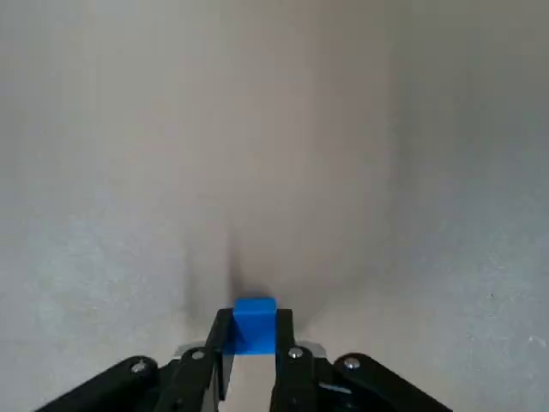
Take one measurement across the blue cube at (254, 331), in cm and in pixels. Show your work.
Real size ≈ 2.4 cm
Opposite edges: (254, 298), (254, 354)
Apparent size = 354 − 298 = 56 px
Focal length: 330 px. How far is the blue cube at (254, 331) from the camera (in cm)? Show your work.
Distance from the camera = focal length × real size / apparent size = 330 × 2.4 / 56 = 14.1 cm
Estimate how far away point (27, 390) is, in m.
0.165
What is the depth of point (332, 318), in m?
0.173
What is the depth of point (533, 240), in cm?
16.8
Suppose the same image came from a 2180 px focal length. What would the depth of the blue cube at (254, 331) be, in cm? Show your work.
Distance from the camera = focal length × real size / apparent size = 2180 × 2.4 / 56 = 93.4 cm
